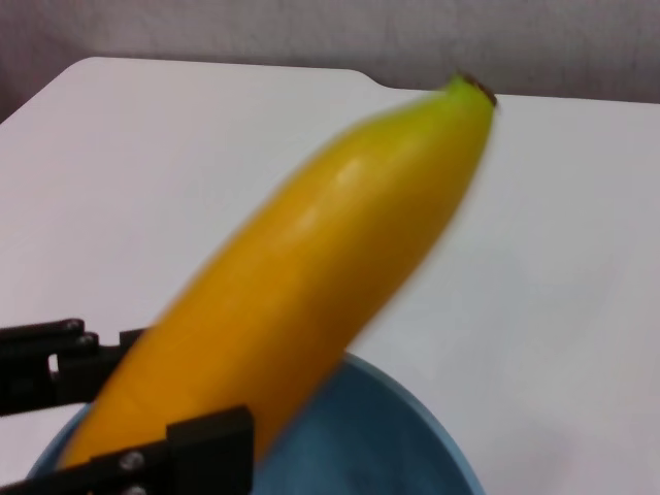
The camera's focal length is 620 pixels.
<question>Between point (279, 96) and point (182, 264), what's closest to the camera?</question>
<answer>point (182, 264)</answer>
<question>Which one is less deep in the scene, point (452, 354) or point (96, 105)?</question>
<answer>point (452, 354)</answer>
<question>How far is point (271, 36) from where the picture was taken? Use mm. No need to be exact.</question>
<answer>roughly 616 mm</answer>
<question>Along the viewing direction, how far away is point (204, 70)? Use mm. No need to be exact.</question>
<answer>roughly 677 mm</answer>
